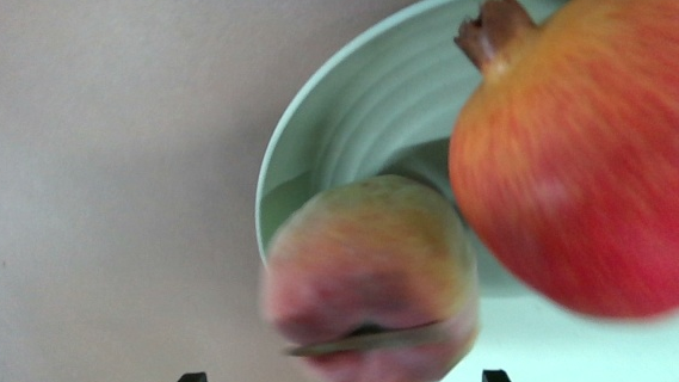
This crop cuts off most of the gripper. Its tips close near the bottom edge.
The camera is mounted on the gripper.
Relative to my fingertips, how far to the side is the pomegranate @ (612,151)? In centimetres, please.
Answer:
6.0 centimetres to the right
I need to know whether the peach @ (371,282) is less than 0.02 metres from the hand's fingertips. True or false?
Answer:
false
